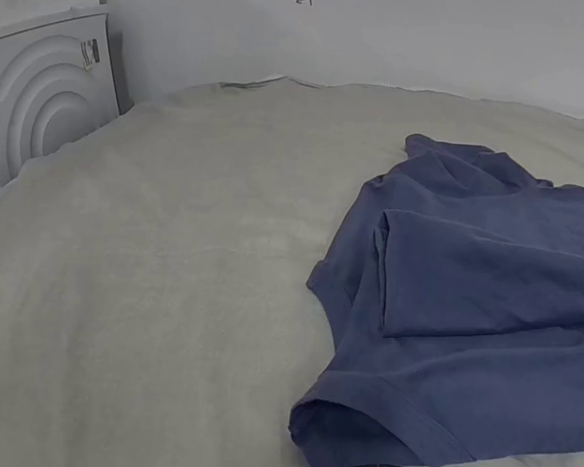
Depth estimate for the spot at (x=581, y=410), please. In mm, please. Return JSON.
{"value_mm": 146}
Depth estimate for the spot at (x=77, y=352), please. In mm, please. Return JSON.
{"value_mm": 242}
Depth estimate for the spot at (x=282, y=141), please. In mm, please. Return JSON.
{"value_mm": 543}
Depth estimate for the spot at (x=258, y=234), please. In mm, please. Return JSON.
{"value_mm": 337}
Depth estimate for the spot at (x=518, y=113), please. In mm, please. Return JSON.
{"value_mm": 739}
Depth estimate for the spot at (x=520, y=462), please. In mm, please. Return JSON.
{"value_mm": 138}
